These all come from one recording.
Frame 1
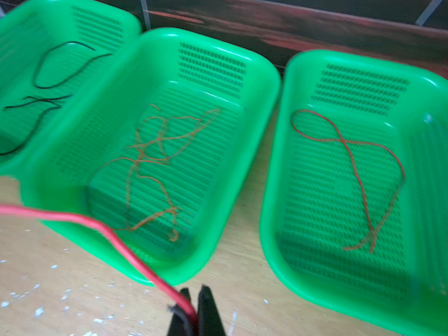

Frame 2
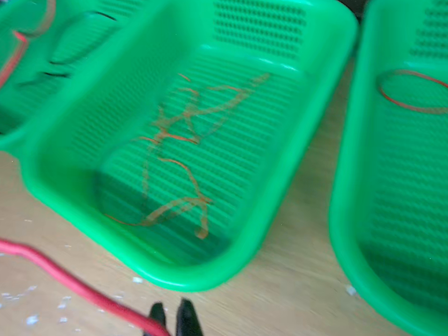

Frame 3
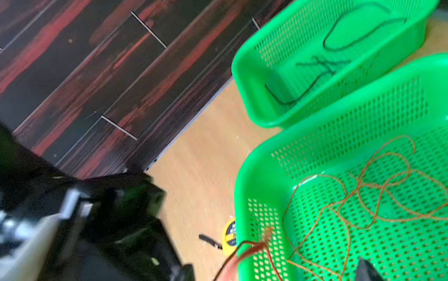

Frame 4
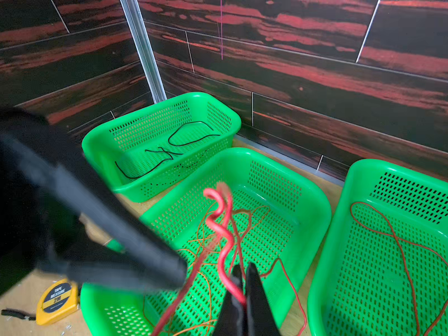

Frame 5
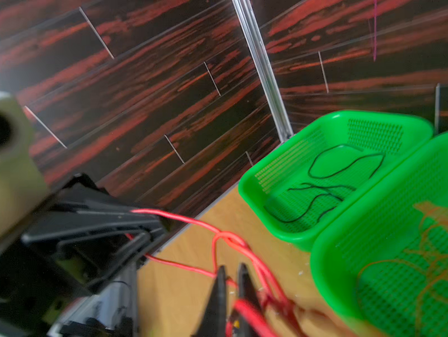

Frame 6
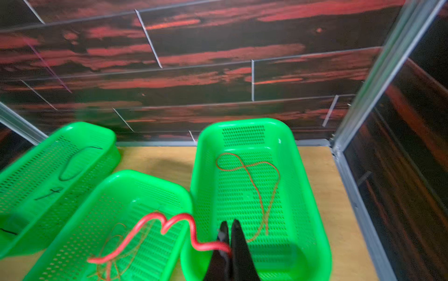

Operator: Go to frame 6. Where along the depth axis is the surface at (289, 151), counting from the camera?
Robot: 406 mm
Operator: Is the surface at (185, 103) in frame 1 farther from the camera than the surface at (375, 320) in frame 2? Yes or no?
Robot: yes
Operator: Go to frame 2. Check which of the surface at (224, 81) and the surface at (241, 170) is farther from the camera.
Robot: the surface at (224, 81)
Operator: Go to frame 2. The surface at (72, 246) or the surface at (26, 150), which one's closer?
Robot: the surface at (26, 150)
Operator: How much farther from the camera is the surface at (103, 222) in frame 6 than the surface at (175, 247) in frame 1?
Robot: 57 mm
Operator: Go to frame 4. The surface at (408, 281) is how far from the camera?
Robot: 307 mm
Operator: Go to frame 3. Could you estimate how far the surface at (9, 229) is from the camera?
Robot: 216 mm
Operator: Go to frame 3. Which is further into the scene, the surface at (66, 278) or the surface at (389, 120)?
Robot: the surface at (389, 120)
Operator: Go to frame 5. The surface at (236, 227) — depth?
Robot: 534 mm
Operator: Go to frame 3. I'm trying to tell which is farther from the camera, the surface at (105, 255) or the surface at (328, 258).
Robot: the surface at (328, 258)
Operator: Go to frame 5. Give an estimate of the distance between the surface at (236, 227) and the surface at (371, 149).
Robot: 406 mm
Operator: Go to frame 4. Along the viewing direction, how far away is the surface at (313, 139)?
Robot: 474 mm
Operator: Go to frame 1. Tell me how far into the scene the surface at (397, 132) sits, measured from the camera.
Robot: 480 mm
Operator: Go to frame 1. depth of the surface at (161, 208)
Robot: 372 mm
